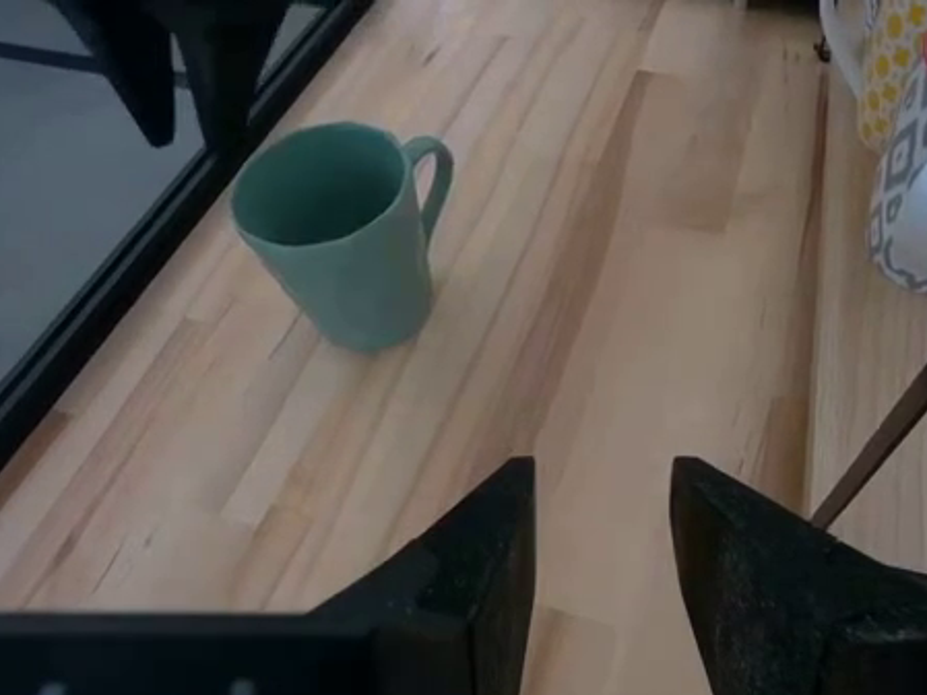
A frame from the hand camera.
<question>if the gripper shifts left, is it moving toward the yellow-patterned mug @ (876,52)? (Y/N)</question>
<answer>N</answer>
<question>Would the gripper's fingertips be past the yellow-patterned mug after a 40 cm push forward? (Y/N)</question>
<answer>Y</answer>
